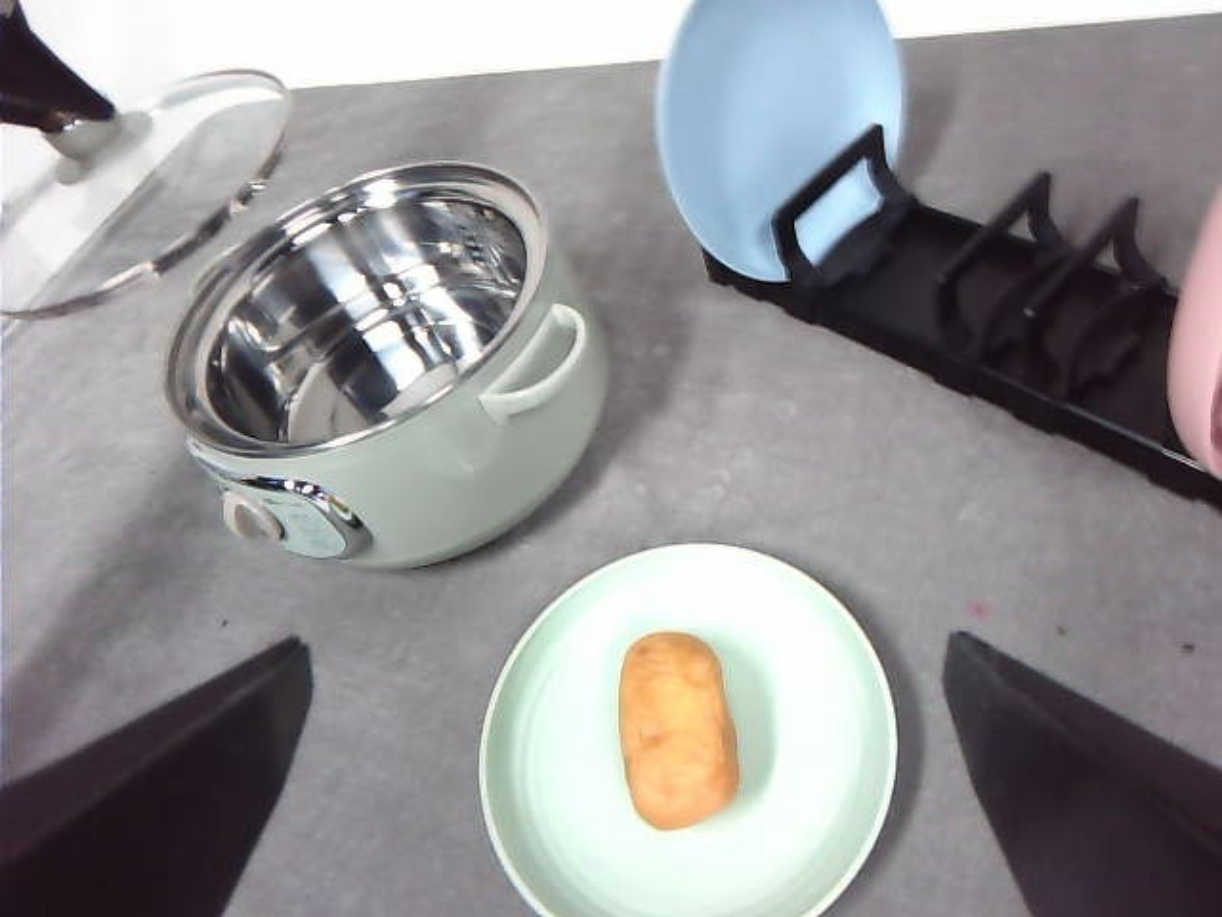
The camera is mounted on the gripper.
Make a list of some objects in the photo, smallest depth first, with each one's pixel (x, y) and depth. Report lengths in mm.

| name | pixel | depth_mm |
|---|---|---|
| brown bread roll | [678, 740] | 379 |
| light green plate | [810, 698] | 423 |
| black dish rack | [1072, 341] | 497 |
| light blue plate | [755, 98] | 557 |
| light green electric pot | [401, 367] | 604 |

